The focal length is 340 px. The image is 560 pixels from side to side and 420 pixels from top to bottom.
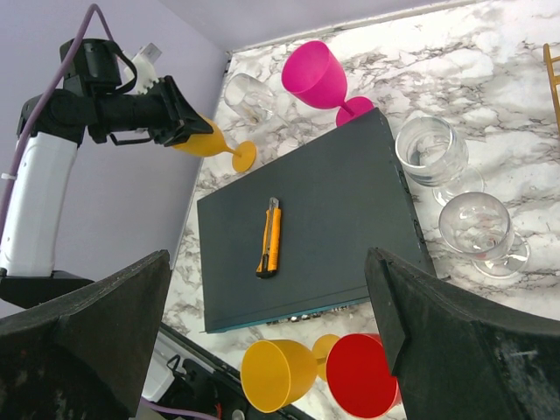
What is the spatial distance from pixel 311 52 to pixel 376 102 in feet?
0.529

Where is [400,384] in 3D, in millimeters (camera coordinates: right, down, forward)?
(38, 56, 111)

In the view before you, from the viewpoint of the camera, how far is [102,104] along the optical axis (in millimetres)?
471

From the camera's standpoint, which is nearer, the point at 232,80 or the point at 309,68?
the point at 309,68

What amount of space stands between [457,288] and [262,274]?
51.8cm

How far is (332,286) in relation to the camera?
53.2 centimetres

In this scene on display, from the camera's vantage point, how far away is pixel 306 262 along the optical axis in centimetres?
56.9

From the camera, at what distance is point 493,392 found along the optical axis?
0.063m

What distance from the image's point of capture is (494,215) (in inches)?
11.14

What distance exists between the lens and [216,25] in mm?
823

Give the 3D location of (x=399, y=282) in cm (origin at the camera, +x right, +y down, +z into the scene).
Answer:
(3.7, 2.2, 11.0)

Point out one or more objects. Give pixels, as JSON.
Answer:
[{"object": "rack", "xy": [549, 66]}]

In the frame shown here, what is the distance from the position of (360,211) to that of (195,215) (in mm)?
458

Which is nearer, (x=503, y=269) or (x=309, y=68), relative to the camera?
(x=503, y=269)

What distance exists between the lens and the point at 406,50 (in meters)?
0.590

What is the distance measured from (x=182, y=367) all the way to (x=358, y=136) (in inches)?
23.83

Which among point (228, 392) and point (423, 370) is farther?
point (228, 392)

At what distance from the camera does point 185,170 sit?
0.897 meters
